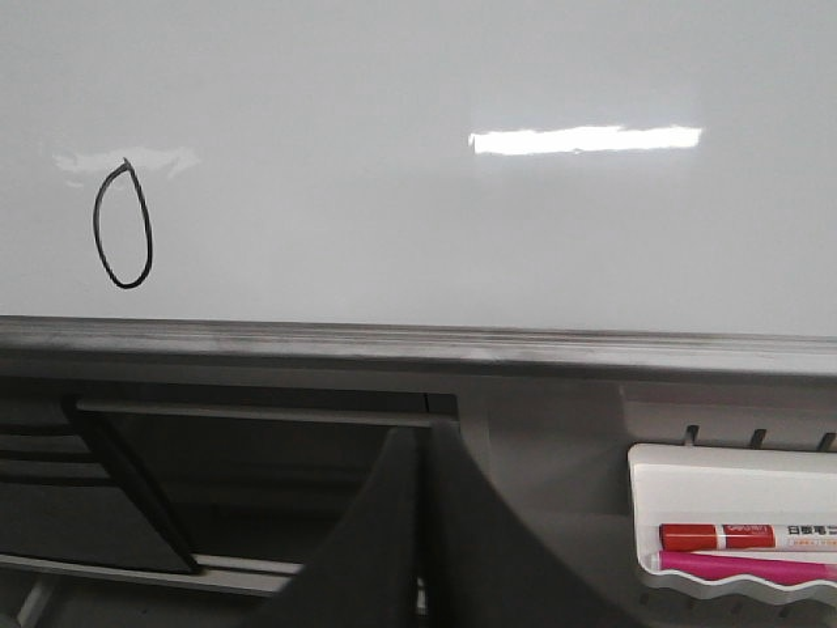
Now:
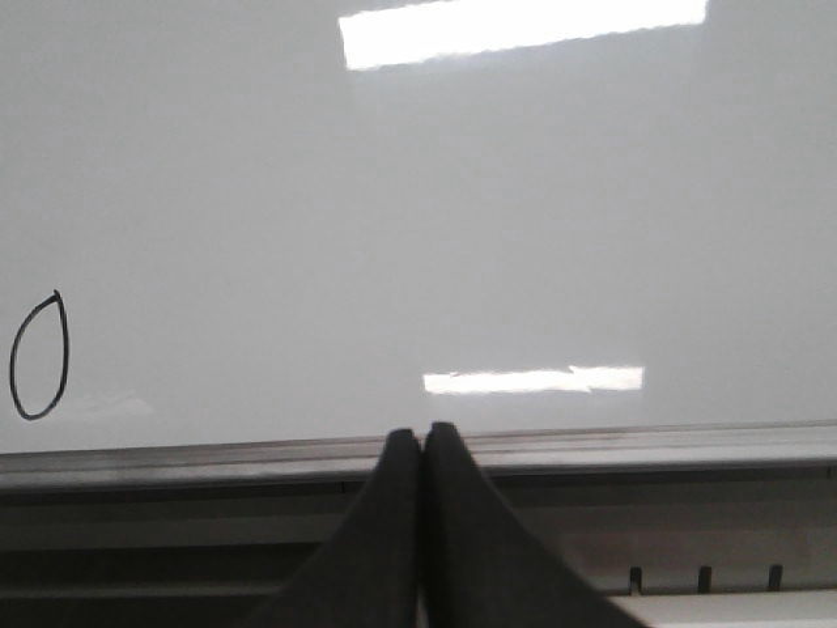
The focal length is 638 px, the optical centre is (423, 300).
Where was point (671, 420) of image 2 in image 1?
[764, 329]
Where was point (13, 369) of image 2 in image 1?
[98, 237]
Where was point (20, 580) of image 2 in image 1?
[133, 400]
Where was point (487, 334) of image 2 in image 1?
[579, 231]
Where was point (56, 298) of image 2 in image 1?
[128, 167]
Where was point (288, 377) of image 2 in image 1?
[370, 264]
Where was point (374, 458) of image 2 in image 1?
[457, 347]
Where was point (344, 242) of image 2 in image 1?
[427, 121]
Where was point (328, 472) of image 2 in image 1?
[413, 357]
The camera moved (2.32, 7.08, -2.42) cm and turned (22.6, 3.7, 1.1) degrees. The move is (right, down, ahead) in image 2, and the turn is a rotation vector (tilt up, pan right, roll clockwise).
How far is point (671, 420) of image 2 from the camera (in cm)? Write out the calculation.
Same point in image 1: (764, 329)
Lens distortion: small
Without the rotation = (764, 329) rotated by (-22.6, -3.7, -1.1) degrees = (746, 587)
Shift in y = 587 - 420 = 167 px
Pixels from centre = 587 - 300 = 287 px
Depth = (focal length * move down - pixels from centre * move ahead) / shift = (638 * 7.08 - 287 * (-2.42)) / 167 = (4517.04 - (-694.54)) / 167 = 5211.58 / 167 = 31.2 cm
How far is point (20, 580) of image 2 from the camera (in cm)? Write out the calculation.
Same point in image 1: (133, 400)
Lens distortion: small
Without the rotation = (133, 400) rotated by (-22.6, -3.7, -1.1) degrees = (33, 709)
Shift in y = 709 - 580 = 129 px
Pixels from centre = 709 - 300 = 409 px
Depth = (focal length * move down - pixels from centre * move ahead) / shift = (638 * 7.08 - 409 * (-2.42)) / 129 = (4517.04 - (-989.78)) / 129 = 5506.82 / 129 = 42.7 cm
